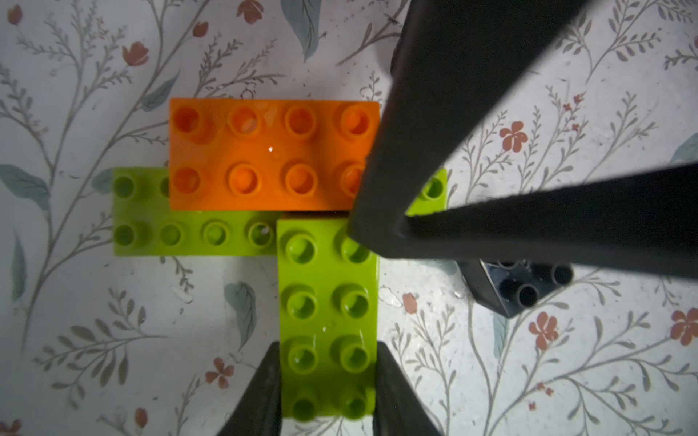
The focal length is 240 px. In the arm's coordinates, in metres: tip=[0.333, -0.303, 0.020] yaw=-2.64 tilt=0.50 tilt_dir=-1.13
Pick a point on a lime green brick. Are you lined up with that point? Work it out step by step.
Lime green brick: pixel (328, 268)
Spot straight below the gripper: (332, 353)
Gap right in the picture ≈ -0.001 m
Gap up in the picture ≈ 0.035 m
Picture right, in the arm's axes = (cos(yaw), sin(yaw)) = (cos(-2.64), sin(-2.64)) = (-0.877, -0.481)
Picture up, in the arm's axes = (-sin(yaw), cos(yaw)) = (0.481, -0.877)
Move = gap right * picture right + gap up * picture up = -0.001 * (-0.877, -0.481) + 0.035 * (0.481, -0.877) = (0.018, -0.030) m
Target = tip + move = (0.333, -0.303) + (0.018, -0.030) = (0.351, -0.333) m
Length of the move = sqrt(0.018^2 + (-0.030)^2) = 0.035 m
Lined up (within 0.02 m)? 0.035 >= 0.02, so no
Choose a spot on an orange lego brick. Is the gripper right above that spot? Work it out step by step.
Orange lego brick: pixel (272, 176)
Spot straight below the gripper: (332, 353)
Gap right in the picture ≈ -0.017 m
Gap up in the picture ≈ 0.060 m
Picture right, in the arm's axes = (cos(yaw), sin(yaw)) = (cos(-2.64), sin(-2.64)) = (-0.877, -0.481)
Picture up, in the arm's axes = (-sin(yaw), cos(yaw)) = (0.481, -0.877)
Move = gap right * picture right + gap up * picture up = -0.017 * (-0.877, -0.481) + 0.060 * (0.481, -0.877) = (0.044, -0.044) m
Target = tip + move = (0.333, -0.303) + (0.044, -0.044) = (0.377, -0.347) m
Length of the move = sqrt(0.044^2 + (-0.044)^2) = 0.062 m
Lined up (within 0.02 m)? 0.062 >= 0.02, so no
